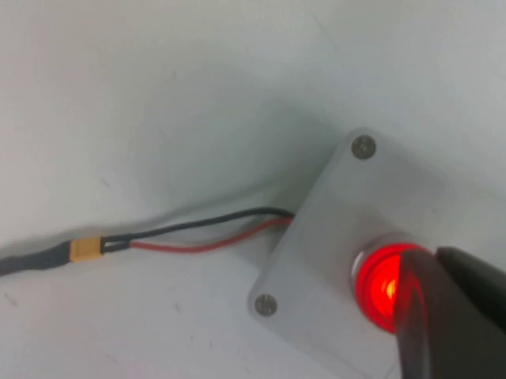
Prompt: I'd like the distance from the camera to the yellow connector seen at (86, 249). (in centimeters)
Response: The yellow connector seen at (86, 249) has a depth from the camera of 23.4 cm.

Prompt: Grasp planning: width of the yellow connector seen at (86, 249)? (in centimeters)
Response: The physical width of the yellow connector seen at (86, 249) comes out to 1.0 cm.

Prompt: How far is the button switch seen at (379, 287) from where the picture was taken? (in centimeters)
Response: The button switch seen at (379, 287) has a depth from the camera of 13.6 cm.

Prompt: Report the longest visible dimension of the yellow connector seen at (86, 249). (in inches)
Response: The true length of the yellow connector seen at (86, 249), not its pixel size, is 0.6 in.

